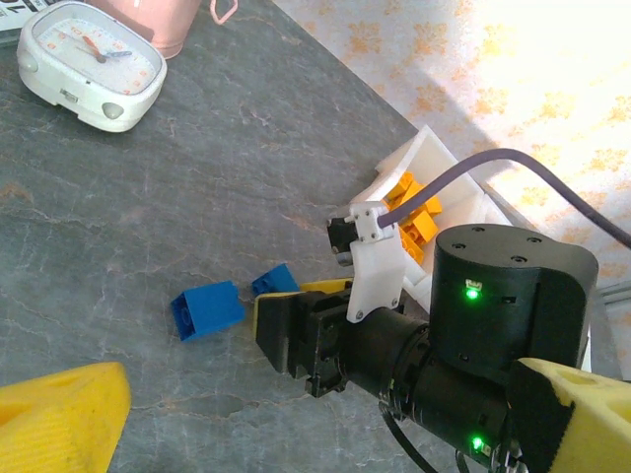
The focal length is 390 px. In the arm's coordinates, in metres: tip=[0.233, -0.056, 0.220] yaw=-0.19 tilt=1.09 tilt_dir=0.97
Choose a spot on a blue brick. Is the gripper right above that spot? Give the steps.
Blue brick: pixel (207, 309)
Spot straight below the gripper: (119, 421)
Gap right in the image: about 0.038 m
Gap up in the image: about 0.072 m
Image right, in the arm's axes = (cos(yaw), sin(yaw)) = (cos(-0.19), sin(-0.19)) = (0.982, -0.189)
Image up, in the arm's axes = (-sin(yaw), cos(yaw)) = (0.189, 0.982)
Move = gap right * image right + gap up * image up = 0.038 * (0.982, -0.189) + 0.072 * (0.189, 0.982) = (0.051, 0.064) m
New position = tip + move = (0.233, -0.056) + (0.051, 0.064) = (0.284, 0.008) m
Length of the move = sqrt(0.051^2 + 0.064^2) = 0.082 m
Lined up (within 0.02 m)? 0.082 >= 0.02, so no
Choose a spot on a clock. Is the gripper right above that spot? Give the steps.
Clock: pixel (82, 59)
Spot straight below the gripper: (119, 421)
Gap right in the image: about -0.088 m
Gap up in the image: about 0.244 m
Image right, in the arm's axes = (cos(yaw), sin(yaw)) = (cos(-0.19), sin(-0.19)) = (0.982, -0.189)
Image up, in the arm's axes = (-sin(yaw), cos(yaw)) = (0.189, 0.982)
Move = gap right * image right + gap up * image up = -0.088 * (0.982, -0.189) + 0.244 * (0.189, 0.982) = (-0.040, 0.256) m
New position = tip + move = (0.233, -0.056) + (-0.040, 0.256) = (0.193, 0.200) m
Length of the move = sqrt((-0.040)^2 + 0.256^2) = 0.259 m
Lined up (within 0.02 m)? 0.259 >= 0.02, so no
